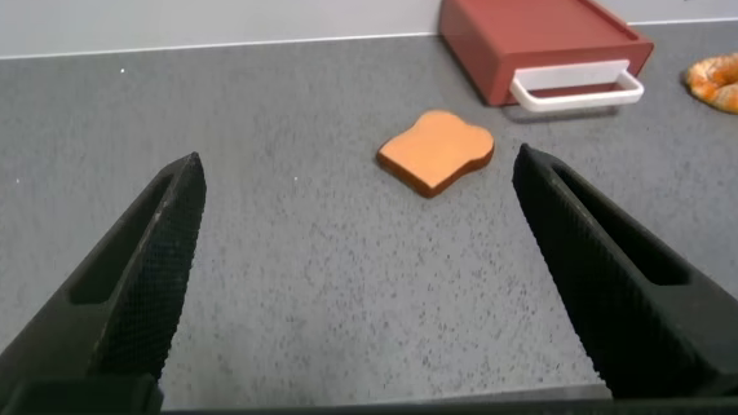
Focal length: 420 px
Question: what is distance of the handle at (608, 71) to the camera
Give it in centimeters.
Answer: 52.0 centimeters, roughly.

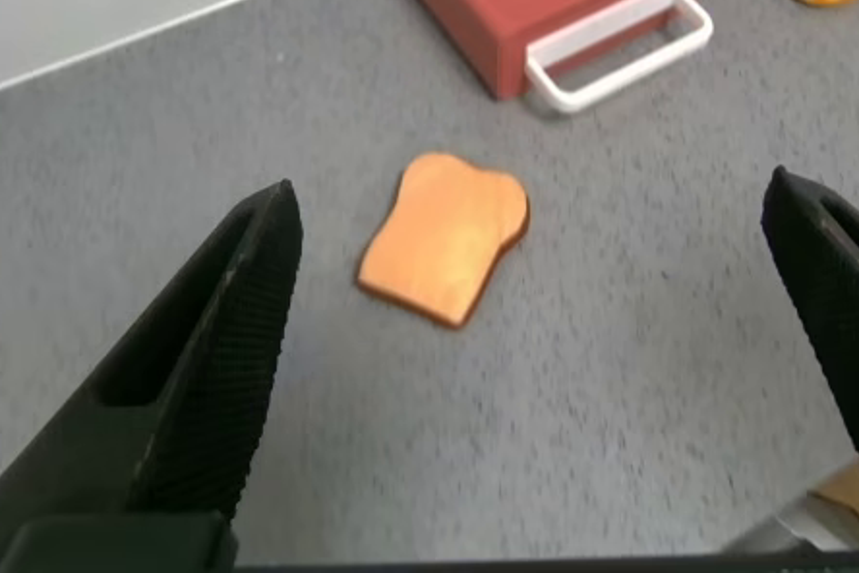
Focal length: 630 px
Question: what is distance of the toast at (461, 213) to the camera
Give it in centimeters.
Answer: 43.5 centimeters, roughly.

